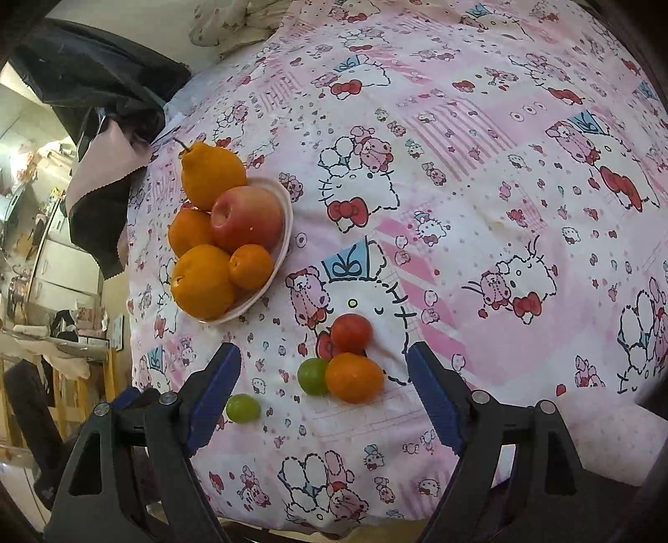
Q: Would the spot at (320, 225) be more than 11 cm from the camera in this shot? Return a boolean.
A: true
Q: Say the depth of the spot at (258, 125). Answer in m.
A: 0.393 m
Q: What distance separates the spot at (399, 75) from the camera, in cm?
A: 26.6 cm
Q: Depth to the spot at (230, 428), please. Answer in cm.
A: 23.9 cm
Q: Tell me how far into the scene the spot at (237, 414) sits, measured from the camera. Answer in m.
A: 0.219 m
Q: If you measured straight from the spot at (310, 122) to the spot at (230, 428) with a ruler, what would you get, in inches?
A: 16.2 in
